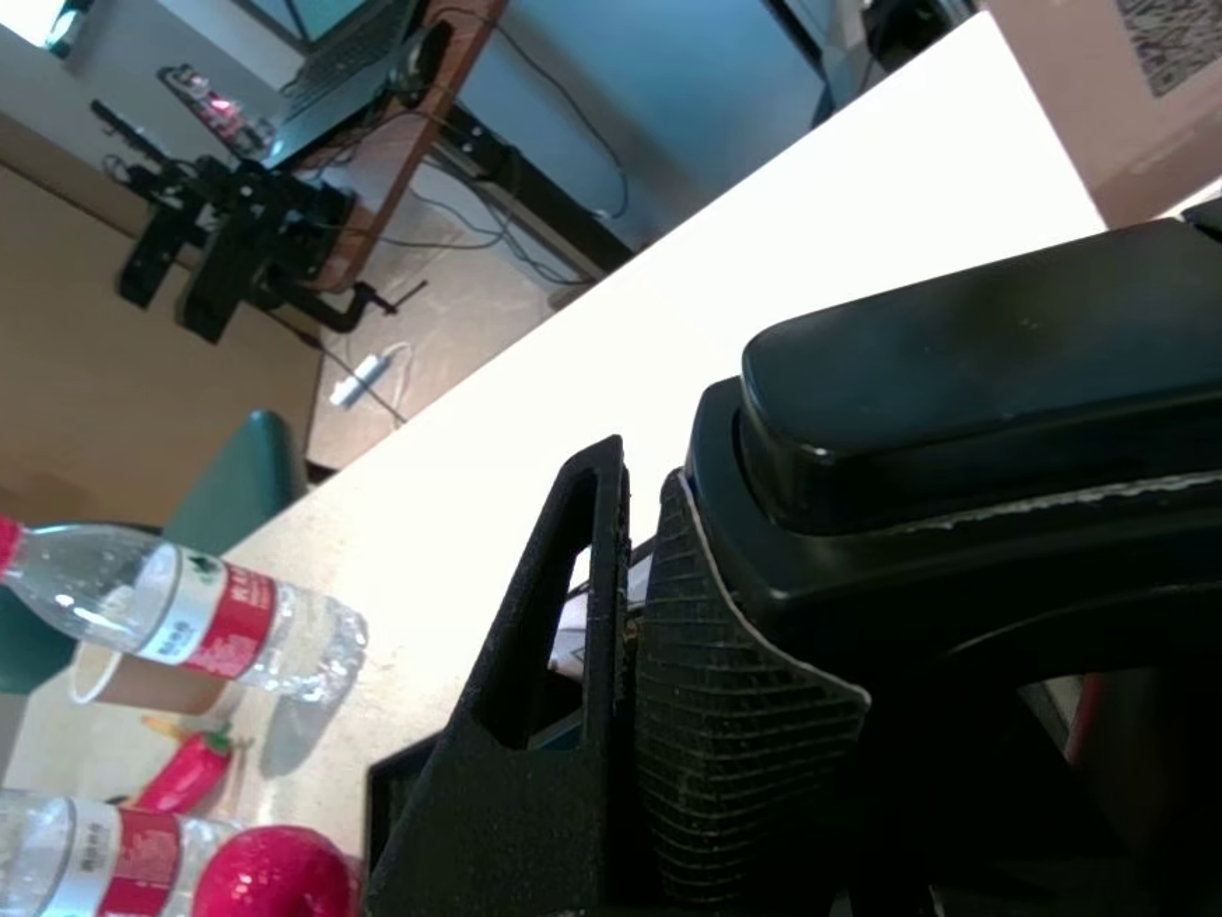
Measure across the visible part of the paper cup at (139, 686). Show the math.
Physical size ≈ 10.0 cm
Edge pixels: (72, 670), (213, 705)
Size in pixels = √((213 − 72)² + (705 − 670)²) = 145 px
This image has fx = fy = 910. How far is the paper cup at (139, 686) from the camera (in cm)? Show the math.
Depth = focal length × physical size / size in pixels = 910 × 10.0 / 145 = 62.8 cm
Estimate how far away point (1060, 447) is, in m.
0.06
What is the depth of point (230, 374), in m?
2.69
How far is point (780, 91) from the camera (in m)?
1.65
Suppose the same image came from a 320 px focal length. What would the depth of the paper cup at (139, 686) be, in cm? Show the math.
Depth = focal length × physical size / size in pixels = 320 × 10.0 / 145 = 22.1 cm
